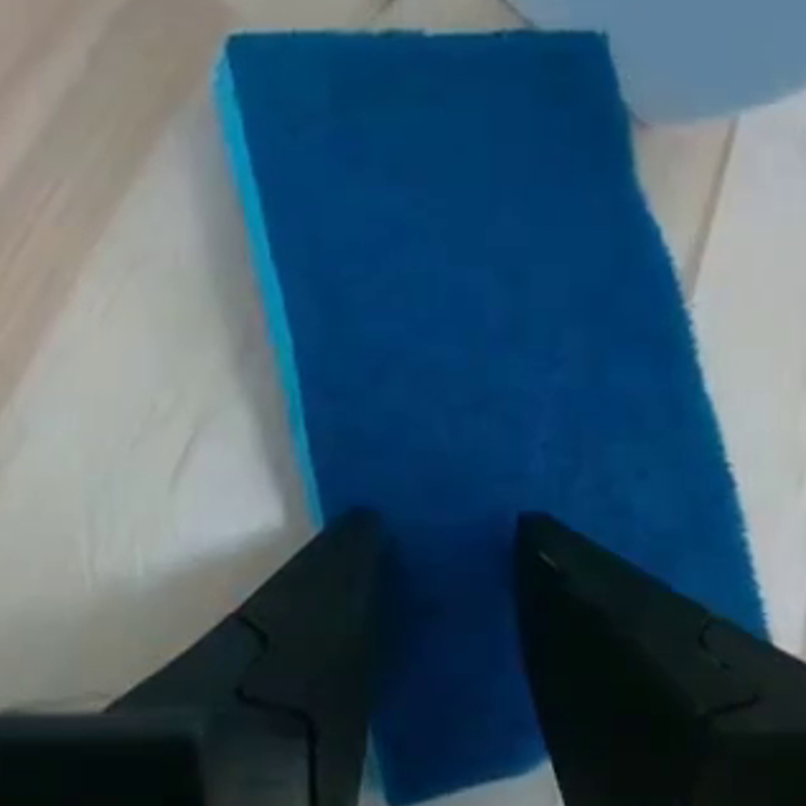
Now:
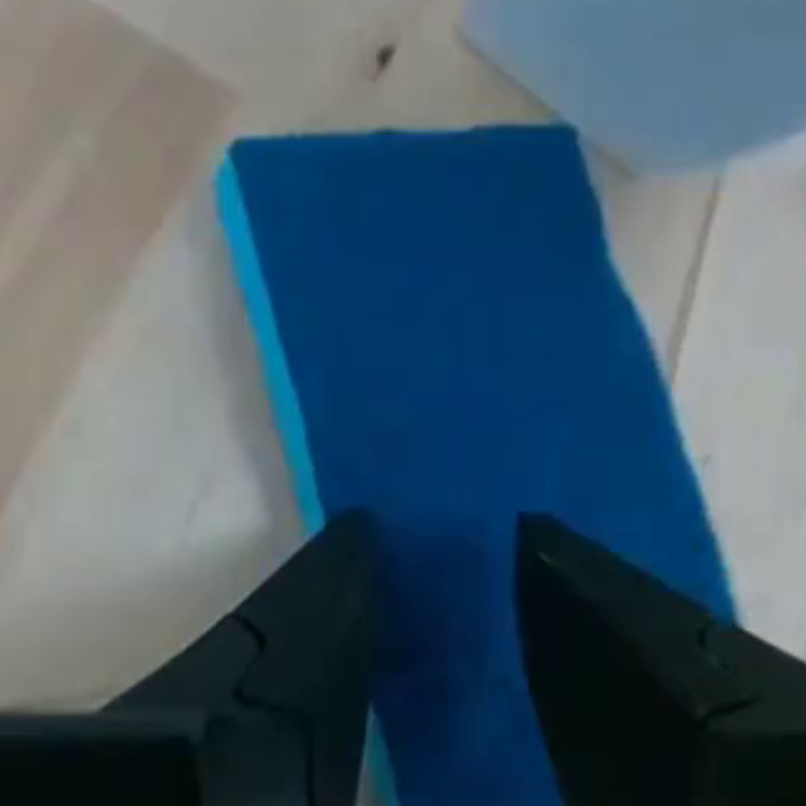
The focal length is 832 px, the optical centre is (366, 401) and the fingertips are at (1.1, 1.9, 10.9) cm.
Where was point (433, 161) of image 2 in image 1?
[453, 69]
